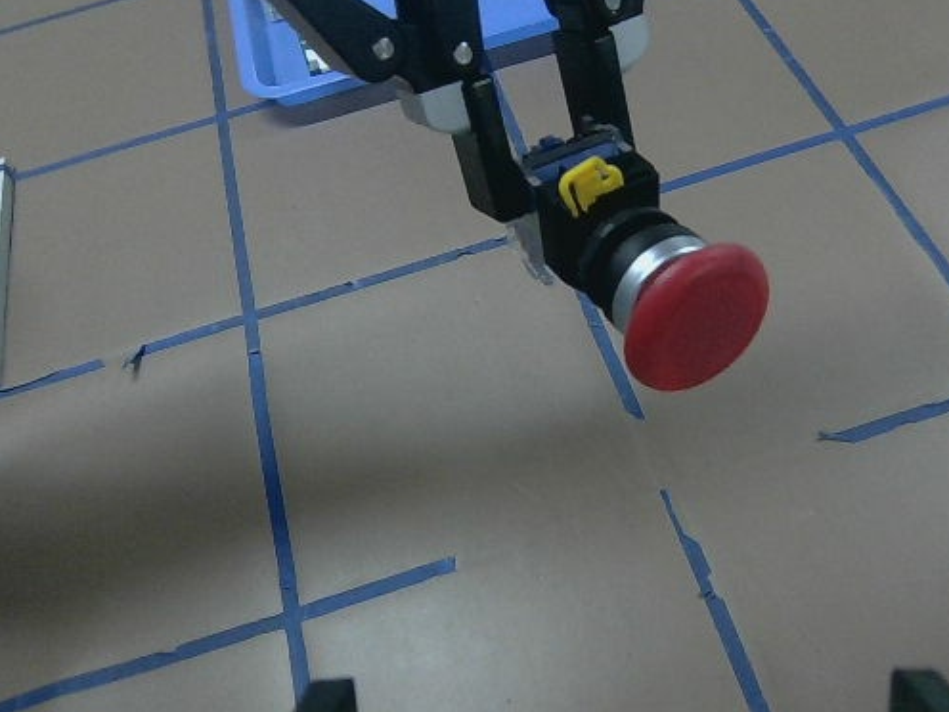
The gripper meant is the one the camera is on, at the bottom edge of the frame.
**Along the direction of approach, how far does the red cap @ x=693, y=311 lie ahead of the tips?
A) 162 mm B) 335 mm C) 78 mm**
C)

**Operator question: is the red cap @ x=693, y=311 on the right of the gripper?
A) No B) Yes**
B)

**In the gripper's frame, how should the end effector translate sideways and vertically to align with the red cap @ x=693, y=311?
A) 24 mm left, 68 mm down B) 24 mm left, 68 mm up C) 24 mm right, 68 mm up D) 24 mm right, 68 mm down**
C)

